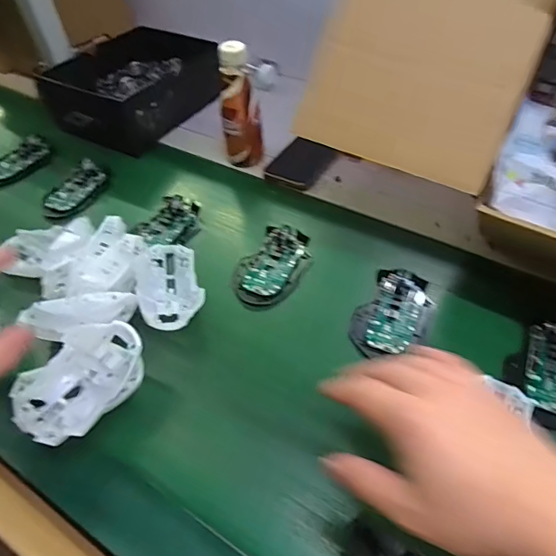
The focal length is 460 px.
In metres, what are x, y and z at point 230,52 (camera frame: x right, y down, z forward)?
(-0.058, -0.271, 0.547)

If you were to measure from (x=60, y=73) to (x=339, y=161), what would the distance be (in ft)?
1.615

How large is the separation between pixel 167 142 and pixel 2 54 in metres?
0.452

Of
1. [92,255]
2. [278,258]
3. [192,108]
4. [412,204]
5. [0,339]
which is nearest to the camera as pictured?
[0,339]

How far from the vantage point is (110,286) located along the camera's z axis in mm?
477

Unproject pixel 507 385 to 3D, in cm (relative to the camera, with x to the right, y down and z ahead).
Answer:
(20.7, 9.7, 41.2)

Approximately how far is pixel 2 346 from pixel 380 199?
47.6 centimetres

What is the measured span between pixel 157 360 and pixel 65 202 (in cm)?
27.7

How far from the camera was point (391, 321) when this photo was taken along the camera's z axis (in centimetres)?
47.2

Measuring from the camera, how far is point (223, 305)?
74.4 centimetres

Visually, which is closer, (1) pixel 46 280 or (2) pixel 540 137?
(2) pixel 540 137

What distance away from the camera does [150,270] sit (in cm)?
51.2

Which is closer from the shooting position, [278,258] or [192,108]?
[278,258]

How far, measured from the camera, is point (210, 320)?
72.3 centimetres

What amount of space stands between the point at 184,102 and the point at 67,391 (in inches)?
19.63

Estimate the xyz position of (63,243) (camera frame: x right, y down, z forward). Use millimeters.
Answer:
(-230, -37, 489)

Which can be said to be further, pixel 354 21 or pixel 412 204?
pixel 412 204

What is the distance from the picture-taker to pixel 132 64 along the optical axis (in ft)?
2.538

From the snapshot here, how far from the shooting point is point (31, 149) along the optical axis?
720 millimetres

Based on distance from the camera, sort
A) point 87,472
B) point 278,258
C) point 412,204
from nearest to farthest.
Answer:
point 87,472 < point 278,258 < point 412,204

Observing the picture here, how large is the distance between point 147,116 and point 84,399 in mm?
439

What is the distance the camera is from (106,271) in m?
0.480

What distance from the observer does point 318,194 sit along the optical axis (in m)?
0.623
